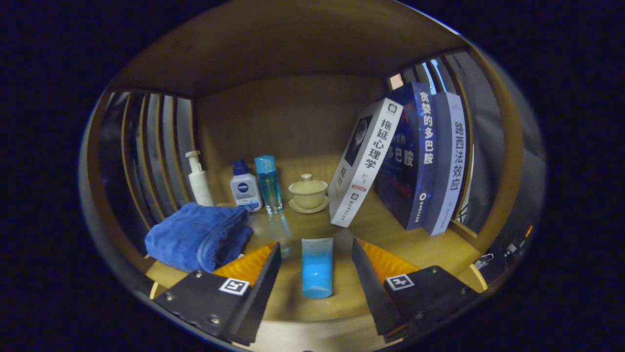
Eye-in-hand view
From the camera's point of view, which is nearer: the bench at pixel [415, 244] or the spot at [208, 256]?
Answer: The spot at [208, 256].
Give me the depth of the spot at [231, 119]. A rough figure will do.
Answer: Approximately 33 cm.
How long would a straight line from the spot at [379, 112] to the bench at pixel [415, 244] be? A rough figure will do.
Answer: Approximately 24 cm.
